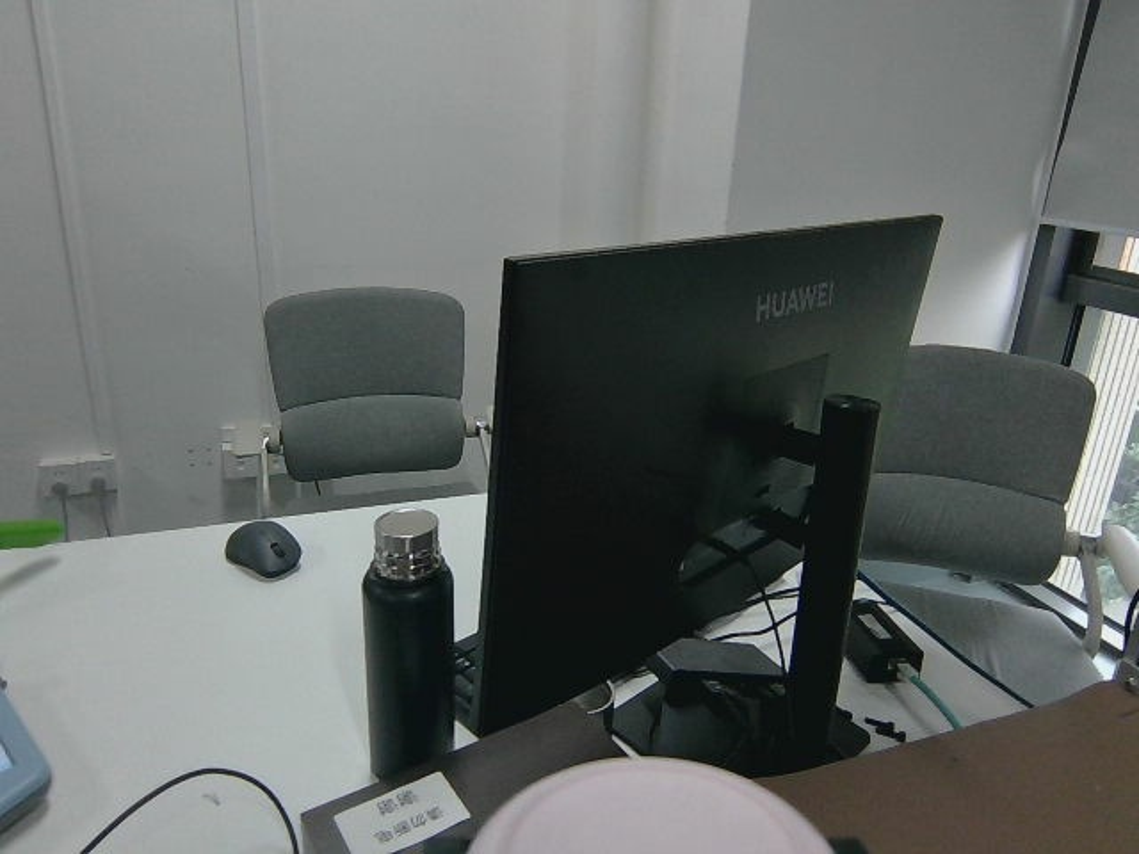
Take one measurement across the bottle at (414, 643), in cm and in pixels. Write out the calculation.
Physical span ~ 6.5 cm
Edges: (365, 643), (451, 643)
Apparent span = 451 - 365 = 86 px
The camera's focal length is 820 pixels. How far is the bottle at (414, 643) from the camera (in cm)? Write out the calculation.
Distance = focal length * physical span / apparent span = 820 * 6.5 / 86 = 62.0 cm
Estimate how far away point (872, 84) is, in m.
1.792
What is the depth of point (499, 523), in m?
0.472
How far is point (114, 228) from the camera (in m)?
1.968
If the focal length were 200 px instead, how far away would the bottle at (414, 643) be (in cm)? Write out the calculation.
Distance = focal length * physical span / apparent span = 200 * 6.5 / 86 = 15.1 cm
